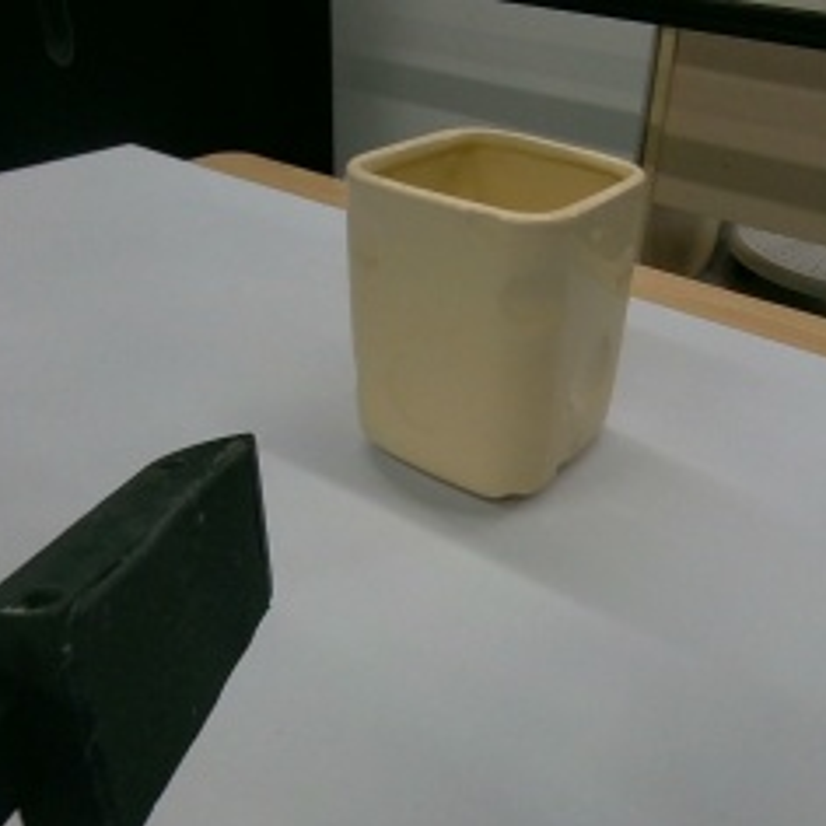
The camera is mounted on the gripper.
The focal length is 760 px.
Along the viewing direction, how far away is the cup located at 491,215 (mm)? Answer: Looks like 213 mm.
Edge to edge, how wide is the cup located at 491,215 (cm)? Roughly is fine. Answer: It's about 9 cm across.
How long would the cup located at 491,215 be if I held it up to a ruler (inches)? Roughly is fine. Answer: That's around 5 in.
